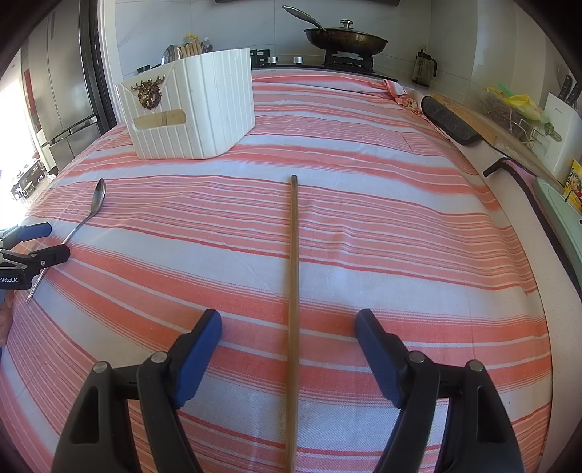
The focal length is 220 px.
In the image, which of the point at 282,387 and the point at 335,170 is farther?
the point at 335,170

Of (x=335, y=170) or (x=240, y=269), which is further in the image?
(x=335, y=170)

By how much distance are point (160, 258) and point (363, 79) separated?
0.64 m

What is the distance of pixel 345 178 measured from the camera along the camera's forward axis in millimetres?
202

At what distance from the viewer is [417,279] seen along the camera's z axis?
5.21 inches

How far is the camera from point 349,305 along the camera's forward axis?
0.12 m

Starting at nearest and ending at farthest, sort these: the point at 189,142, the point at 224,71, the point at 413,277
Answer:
the point at 413,277
the point at 224,71
the point at 189,142

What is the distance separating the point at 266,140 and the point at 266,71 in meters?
0.45

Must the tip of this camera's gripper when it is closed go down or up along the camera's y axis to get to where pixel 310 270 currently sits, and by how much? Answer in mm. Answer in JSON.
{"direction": "up", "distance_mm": 25}

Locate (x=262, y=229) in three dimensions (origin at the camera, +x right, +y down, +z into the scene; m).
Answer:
(-0.018, -0.016, 0.162)

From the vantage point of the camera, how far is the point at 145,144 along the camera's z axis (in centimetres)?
23.0

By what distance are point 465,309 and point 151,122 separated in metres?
0.36

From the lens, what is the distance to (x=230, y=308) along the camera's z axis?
0.12m

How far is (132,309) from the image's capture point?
0.12 m

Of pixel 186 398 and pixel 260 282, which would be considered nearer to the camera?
pixel 186 398

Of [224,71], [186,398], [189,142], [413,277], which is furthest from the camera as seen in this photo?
[189,142]

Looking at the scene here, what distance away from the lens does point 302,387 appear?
0.10 meters

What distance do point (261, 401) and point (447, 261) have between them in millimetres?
159

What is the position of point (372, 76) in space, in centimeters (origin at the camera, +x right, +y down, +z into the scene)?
(27.7, -56.7, 51.8)

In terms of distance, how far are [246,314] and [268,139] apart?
22.5 cm

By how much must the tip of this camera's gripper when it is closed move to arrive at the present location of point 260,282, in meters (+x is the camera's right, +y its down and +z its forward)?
(-0.018, -0.017, 0.006)

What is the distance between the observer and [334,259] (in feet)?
0.48

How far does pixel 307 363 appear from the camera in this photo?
105 millimetres

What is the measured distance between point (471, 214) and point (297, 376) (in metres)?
0.22

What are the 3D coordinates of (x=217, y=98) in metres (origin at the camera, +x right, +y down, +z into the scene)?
(-0.074, -0.164, 0.190)

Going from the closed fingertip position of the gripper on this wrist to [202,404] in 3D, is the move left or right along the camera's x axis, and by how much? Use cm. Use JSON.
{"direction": "left", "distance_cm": 4.4}

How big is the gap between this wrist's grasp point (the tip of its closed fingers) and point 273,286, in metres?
0.02
